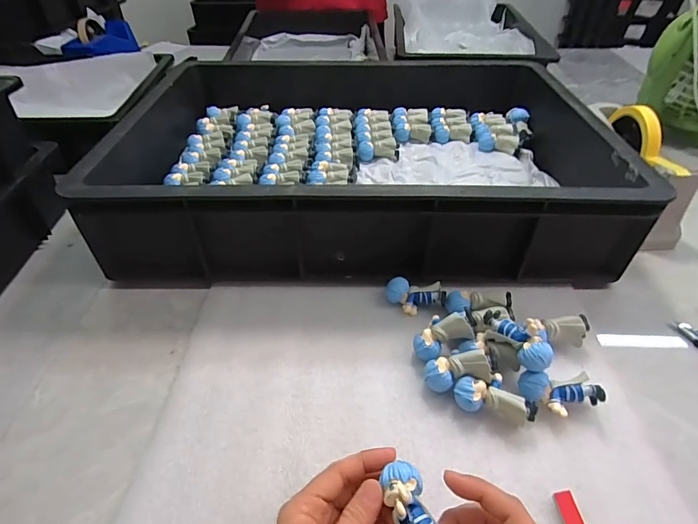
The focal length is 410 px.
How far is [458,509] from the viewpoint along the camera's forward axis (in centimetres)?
25.5

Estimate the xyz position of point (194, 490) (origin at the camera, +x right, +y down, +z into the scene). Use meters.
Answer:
(-0.115, 0.170, 0.303)

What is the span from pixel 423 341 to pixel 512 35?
87.2 centimetres

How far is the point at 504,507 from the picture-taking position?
0.234 meters

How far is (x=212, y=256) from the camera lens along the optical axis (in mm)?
437

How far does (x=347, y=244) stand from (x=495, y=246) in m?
0.156

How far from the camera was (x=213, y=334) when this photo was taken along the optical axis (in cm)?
41.1

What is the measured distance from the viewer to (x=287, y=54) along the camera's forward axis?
106.0 cm

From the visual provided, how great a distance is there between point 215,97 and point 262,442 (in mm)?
570

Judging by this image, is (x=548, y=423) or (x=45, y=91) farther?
(x=45, y=91)

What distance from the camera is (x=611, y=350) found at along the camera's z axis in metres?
0.386

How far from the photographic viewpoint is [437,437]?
334 millimetres

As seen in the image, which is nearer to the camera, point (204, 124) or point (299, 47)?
point (204, 124)

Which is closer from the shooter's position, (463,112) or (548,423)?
(548,423)

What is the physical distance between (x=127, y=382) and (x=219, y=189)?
0.198 metres

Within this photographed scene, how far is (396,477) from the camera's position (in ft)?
0.844

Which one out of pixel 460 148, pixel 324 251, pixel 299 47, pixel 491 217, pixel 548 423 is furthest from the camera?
pixel 299 47

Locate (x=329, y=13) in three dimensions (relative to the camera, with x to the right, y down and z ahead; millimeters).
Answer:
(-52, -654, 1073)

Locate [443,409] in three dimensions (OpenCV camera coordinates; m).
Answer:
(0.082, 0.128, 0.352)

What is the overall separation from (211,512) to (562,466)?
26.6 cm

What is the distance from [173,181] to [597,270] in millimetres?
520

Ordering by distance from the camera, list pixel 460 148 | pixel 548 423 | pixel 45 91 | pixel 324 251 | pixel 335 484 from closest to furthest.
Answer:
pixel 335 484 < pixel 548 423 < pixel 324 251 < pixel 460 148 < pixel 45 91

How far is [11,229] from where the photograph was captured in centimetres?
45.6
